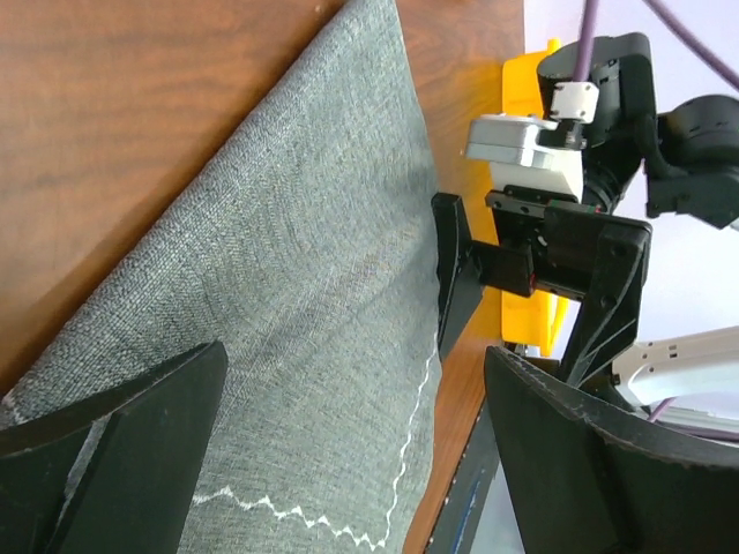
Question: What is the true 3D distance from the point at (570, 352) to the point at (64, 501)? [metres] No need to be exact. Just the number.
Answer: 0.27

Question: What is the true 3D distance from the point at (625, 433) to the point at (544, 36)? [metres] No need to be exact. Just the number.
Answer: 0.77

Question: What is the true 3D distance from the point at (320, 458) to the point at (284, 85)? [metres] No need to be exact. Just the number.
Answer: 0.16

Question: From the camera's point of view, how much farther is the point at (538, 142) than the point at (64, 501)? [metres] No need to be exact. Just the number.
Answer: 0.17

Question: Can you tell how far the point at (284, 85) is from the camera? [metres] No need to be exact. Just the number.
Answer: 0.17

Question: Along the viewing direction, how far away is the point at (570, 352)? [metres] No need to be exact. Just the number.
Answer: 0.28

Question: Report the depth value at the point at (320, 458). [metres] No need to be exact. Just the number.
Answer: 0.21

